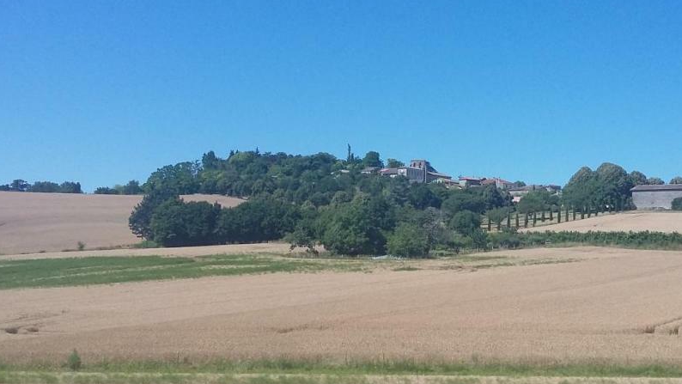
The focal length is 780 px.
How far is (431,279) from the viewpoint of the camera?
49.6 metres

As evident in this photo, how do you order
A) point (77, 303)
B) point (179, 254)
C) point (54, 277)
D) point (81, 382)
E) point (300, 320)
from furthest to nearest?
point (179, 254) → point (54, 277) → point (77, 303) → point (300, 320) → point (81, 382)

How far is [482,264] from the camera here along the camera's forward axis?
63.8m

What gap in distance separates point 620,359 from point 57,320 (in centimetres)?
2198

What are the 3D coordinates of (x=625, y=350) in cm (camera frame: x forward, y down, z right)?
(2250, 472, 842)

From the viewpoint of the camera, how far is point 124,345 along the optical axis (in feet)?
81.8

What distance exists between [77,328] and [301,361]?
36.2 feet

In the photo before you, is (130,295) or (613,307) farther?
(130,295)

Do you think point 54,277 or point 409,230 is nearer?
point 54,277

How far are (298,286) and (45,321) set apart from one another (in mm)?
17107

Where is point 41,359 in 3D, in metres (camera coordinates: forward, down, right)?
(23.29, 4.77, -8.47)

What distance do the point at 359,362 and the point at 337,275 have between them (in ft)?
107

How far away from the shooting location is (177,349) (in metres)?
24.1

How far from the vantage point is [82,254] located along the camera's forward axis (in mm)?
78693

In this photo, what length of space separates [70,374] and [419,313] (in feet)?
48.5

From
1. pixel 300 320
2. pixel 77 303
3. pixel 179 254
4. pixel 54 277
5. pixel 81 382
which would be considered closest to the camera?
pixel 81 382

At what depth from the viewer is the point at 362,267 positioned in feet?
204

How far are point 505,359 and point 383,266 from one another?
1638 inches

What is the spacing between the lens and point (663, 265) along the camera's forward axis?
192 feet

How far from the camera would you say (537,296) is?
38010 millimetres

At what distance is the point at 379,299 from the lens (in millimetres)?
38061

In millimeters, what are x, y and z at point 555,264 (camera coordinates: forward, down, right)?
(60669, 5741, 16971)

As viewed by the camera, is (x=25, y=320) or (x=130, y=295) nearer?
(x=25, y=320)
